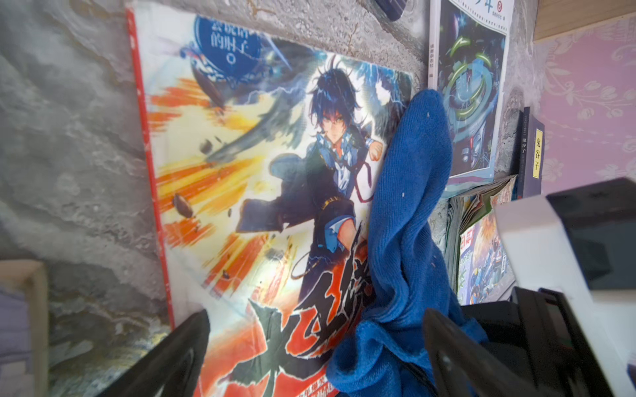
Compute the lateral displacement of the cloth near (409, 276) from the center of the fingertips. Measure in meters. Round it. 0.06 meters right
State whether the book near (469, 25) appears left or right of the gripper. Right
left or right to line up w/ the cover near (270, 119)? Left
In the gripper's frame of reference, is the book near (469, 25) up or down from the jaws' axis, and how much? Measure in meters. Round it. 0.13 meters up
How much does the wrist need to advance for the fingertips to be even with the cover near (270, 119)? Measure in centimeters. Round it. About 5 centimeters
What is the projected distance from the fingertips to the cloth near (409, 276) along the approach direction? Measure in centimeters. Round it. About 5 centimeters
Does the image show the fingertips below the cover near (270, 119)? Yes
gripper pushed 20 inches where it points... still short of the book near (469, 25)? No
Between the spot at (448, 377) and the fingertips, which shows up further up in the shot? The fingertips
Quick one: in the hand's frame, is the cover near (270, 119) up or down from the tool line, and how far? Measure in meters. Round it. 0.07 meters up
